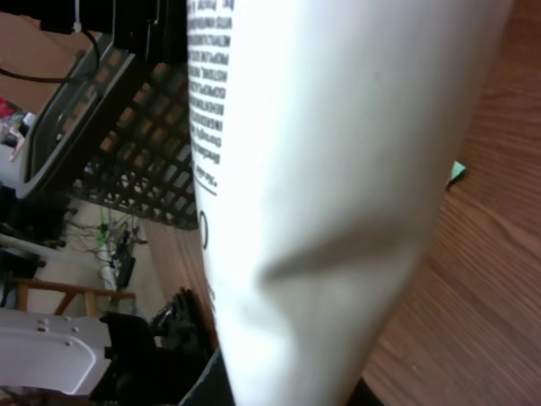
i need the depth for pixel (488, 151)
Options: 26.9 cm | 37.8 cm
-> 37.8 cm
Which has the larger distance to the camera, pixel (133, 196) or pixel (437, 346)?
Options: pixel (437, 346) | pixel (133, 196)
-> pixel (133, 196)
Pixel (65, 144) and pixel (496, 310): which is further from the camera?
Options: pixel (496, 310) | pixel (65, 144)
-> pixel (65, 144)
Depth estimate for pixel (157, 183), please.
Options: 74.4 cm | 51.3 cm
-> 51.3 cm
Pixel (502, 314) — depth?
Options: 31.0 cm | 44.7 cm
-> 31.0 cm
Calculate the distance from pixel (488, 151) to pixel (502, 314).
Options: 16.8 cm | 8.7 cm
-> 16.8 cm
